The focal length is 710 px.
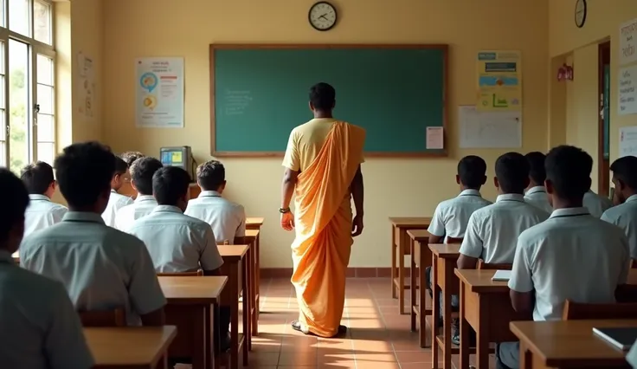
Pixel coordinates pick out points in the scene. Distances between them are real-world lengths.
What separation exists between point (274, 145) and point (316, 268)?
91.1 inches

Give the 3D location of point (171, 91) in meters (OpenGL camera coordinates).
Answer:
(-1.40, 0.89, -6.83)

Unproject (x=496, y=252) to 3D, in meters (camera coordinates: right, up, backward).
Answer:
(0.84, -0.32, -3.36)

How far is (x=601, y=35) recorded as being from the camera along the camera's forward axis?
558cm

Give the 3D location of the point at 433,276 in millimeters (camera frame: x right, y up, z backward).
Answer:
(642, -516, -4000)

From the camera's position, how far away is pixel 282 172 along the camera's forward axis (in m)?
6.90

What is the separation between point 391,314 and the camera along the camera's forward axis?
5.45 m

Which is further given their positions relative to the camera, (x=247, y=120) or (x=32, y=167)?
(x=247, y=120)

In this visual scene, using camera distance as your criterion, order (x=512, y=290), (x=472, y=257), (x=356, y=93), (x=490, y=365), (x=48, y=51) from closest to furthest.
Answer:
(x=512, y=290), (x=472, y=257), (x=490, y=365), (x=48, y=51), (x=356, y=93)

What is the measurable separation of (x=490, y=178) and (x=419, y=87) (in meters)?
1.14

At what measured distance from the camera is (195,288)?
8.84 ft

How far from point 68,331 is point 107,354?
0.20m

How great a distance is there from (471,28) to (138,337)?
18.5 feet

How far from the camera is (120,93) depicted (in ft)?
22.4

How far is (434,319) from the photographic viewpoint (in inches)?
154

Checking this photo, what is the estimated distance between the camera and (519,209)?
3.37 metres

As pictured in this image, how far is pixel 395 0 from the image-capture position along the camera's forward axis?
22.4ft

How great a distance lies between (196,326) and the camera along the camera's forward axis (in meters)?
2.63

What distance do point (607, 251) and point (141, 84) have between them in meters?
5.29

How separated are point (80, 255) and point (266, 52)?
4841mm

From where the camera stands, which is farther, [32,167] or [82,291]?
[32,167]

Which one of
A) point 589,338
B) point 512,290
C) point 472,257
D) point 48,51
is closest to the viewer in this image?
point 589,338

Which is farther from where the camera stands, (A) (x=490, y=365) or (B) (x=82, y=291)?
(A) (x=490, y=365)
